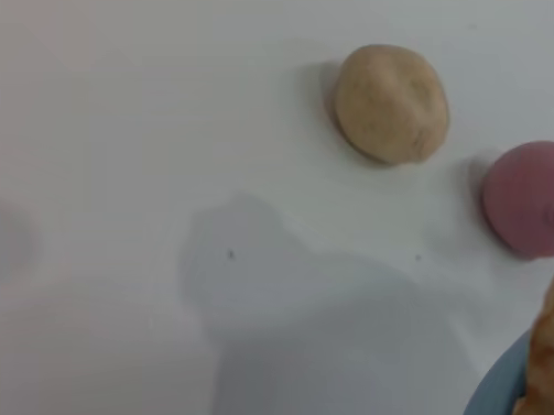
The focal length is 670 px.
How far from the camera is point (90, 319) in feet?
0.79

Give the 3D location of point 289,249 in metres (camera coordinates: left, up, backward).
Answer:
(-0.005, -0.019, -0.302)

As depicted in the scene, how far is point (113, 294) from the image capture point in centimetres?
25.0

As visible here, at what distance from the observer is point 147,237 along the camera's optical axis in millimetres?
267

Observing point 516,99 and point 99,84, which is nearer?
point 99,84

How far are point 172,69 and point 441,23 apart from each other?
0.726 feet

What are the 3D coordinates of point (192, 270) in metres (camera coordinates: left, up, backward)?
(0.034, -0.025, -0.271)

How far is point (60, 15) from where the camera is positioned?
0.29m

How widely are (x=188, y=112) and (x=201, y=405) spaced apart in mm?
130

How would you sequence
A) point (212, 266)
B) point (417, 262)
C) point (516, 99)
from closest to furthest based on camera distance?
point (212, 266), point (417, 262), point (516, 99)

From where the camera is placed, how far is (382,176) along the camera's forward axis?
35.6 cm

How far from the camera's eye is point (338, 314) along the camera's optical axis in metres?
0.30

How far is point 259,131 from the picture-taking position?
1.063ft

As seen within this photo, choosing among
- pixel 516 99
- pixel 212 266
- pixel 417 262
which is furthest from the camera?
pixel 516 99

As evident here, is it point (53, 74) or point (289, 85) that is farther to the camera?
point (289, 85)

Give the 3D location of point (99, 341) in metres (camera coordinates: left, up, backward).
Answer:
(0.063, -0.048, -0.239)

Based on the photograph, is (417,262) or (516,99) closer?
(417,262)

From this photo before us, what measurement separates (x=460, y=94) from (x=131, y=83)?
225 mm

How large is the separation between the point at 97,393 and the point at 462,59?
0.33 m

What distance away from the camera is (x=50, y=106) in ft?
0.89

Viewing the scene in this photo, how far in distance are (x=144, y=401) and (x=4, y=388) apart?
0.154 feet

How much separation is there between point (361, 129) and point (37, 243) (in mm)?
169

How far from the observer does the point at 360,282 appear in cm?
31.5
